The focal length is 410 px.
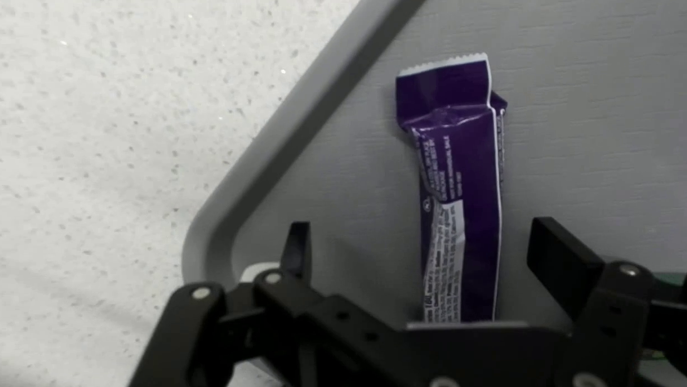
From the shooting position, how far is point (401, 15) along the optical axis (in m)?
0.166

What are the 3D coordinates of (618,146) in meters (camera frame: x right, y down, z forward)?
(0.127, -0.022, 0.188)

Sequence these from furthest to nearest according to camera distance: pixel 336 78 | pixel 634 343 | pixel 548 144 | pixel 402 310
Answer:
pixel 402 310
pixel 548 144
pixel 336 78
pixel 634 343

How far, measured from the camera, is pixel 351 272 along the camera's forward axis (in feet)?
0.698

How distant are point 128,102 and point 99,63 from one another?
2.0cm

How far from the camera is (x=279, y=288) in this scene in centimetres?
10.8

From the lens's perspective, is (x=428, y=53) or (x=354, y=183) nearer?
(x=428, y=53)

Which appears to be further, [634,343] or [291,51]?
[291,51]

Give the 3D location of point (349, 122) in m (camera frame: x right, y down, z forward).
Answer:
(0.003, -0.032, 0.186)

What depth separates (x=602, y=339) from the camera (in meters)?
0.080

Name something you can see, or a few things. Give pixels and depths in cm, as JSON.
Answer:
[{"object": "purple-wrapped bar", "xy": [468, 189], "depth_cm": 15.5}]

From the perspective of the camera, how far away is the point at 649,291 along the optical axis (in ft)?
0.335

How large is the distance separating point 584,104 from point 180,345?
0.610 feet

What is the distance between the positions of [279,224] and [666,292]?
15.3cm

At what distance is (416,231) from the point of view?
8.03 inches

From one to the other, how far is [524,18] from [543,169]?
0.068 metres

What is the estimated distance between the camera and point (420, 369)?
7.3cm

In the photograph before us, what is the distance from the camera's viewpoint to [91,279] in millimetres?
220
